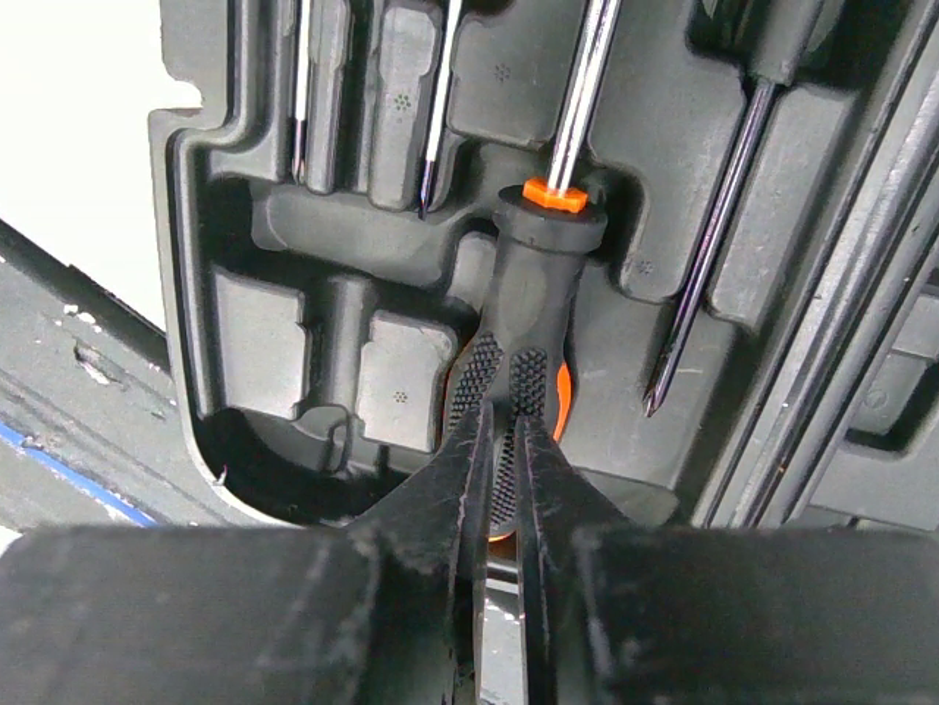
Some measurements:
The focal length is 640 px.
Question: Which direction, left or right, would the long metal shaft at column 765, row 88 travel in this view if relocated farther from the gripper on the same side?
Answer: Right.

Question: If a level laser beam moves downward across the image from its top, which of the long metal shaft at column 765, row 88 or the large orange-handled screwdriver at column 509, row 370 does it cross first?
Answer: The long metal shaft.

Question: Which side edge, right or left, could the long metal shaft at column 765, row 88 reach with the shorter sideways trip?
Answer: Right.

